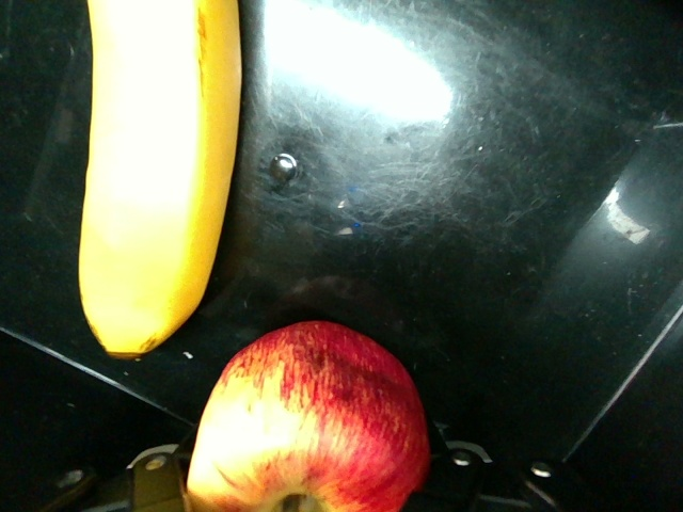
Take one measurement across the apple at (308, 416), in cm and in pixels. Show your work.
Real size ≈ 5.9 cm
Edge pixels: (202, 416), (424, 416)
Size in pixels = 424 - 202 = 222 px
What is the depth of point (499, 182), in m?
0.14
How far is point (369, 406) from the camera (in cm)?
10.1
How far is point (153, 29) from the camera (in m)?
0.10
